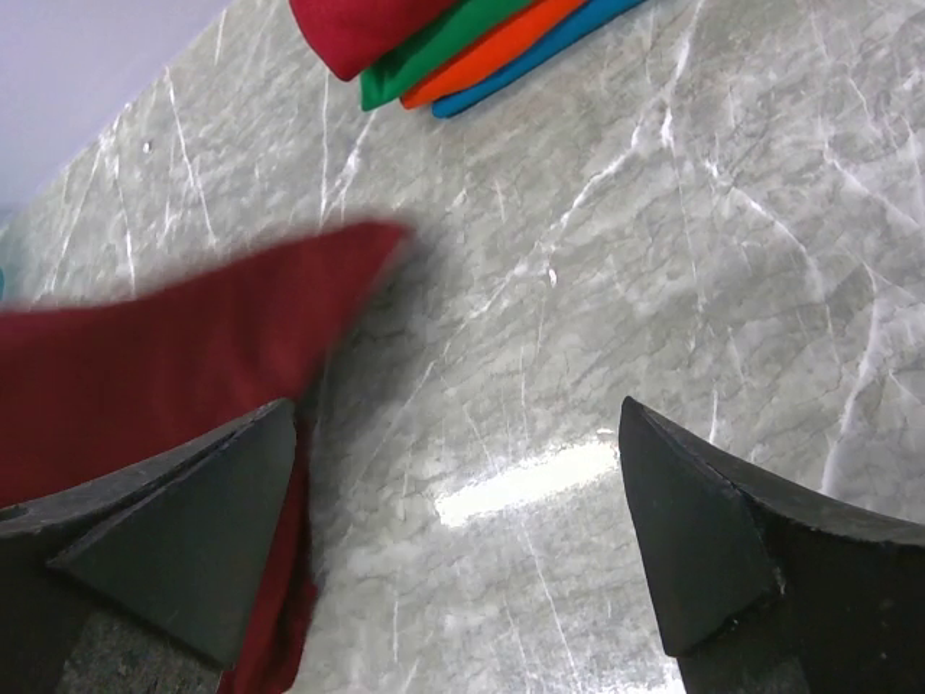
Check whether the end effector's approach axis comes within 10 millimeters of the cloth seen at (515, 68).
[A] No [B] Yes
[A] No
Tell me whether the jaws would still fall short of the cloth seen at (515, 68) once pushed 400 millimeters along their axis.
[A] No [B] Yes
[A] No
